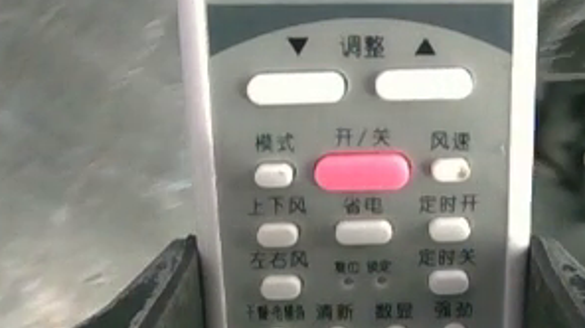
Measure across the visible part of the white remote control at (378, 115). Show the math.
Physical span: about 5.1 cm
Edges: (190, 115), (532, 115)
Apparent span = 532 - 190 = 342 px
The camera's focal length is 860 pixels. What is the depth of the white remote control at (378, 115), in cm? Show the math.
Depth = focal length * physical span / apparent span = 860 * 5.1 / 342 = 12.8 cm
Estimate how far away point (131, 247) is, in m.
0.259
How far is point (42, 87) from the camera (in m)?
0.248
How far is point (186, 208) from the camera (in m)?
0.275
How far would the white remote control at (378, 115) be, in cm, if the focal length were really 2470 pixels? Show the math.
Depth = focal length * physical span / apparent span = 2470 * 5.1 / 342 = 36.8 cm
